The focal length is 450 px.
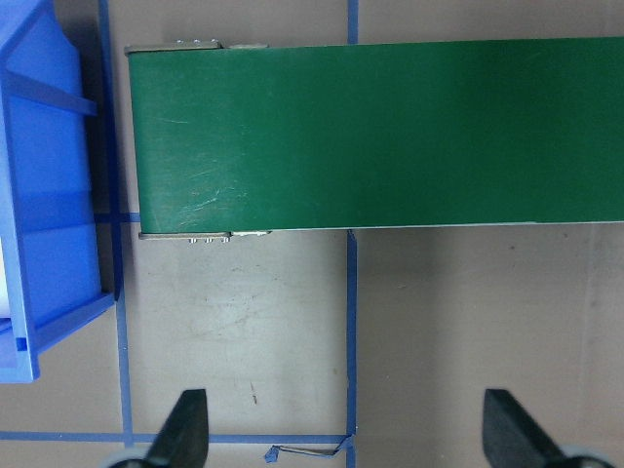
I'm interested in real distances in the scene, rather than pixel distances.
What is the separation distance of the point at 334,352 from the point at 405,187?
0.192m

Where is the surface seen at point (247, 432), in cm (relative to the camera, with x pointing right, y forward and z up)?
(-7.1, 48.0, -20.9)

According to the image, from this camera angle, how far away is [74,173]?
41.6 cm

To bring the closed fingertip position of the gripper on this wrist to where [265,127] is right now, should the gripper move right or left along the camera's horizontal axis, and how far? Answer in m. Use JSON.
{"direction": "left", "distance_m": 0.053}

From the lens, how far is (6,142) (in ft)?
1.028

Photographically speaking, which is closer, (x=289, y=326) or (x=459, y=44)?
(x=459, y=44)

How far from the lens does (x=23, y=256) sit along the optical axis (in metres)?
0.330

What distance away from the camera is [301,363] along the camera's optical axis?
46.9 centimetres

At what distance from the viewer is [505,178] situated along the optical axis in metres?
0.377

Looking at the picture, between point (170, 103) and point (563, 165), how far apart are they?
0.330 metres

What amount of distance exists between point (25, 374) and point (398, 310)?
325 millimetres

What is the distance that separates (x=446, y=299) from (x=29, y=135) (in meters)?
0.396

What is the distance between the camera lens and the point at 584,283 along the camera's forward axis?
453 mm

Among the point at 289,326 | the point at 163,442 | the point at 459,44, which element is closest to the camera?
the point at 163,442

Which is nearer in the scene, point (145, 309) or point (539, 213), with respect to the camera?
point (539, 213)

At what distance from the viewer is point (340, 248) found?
454 millimetres

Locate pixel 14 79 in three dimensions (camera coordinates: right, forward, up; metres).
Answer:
(-0.215, 0.322, 0.112)

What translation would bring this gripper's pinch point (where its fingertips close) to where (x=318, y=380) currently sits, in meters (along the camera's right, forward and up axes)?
(-0.008, 0.311, -0.093)

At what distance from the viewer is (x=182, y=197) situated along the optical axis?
382mm

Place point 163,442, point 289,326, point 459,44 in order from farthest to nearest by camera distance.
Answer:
point 289,326 → point 459,44 → point 163,442

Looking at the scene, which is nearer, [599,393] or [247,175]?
[247,175]

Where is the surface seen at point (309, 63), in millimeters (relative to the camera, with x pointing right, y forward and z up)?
(-4, 368, 140)

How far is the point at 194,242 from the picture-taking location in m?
0.445

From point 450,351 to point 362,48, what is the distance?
30.5 cm

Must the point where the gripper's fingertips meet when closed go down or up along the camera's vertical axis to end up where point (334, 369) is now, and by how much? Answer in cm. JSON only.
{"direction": "down", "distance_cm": 8.1}

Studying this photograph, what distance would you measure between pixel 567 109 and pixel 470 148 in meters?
0.085

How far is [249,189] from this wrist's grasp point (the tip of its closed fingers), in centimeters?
25.0
